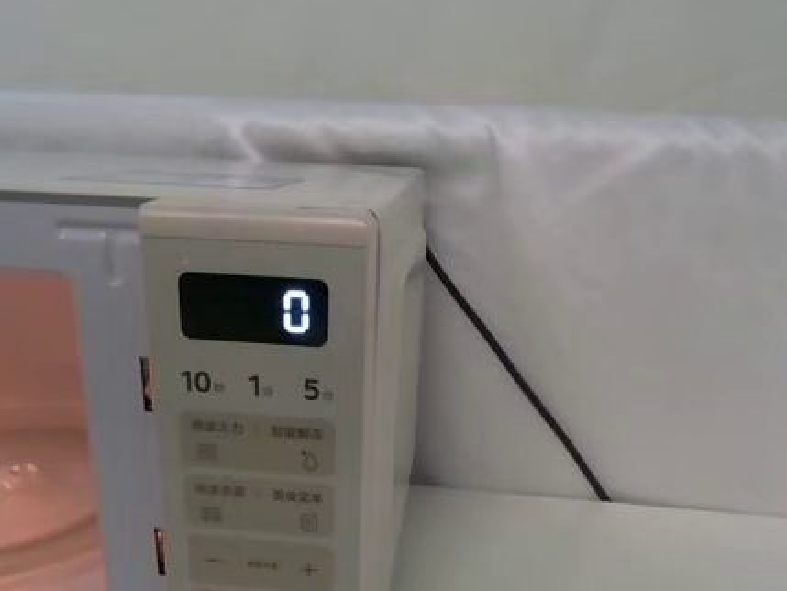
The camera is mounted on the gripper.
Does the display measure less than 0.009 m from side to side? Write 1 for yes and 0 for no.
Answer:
0
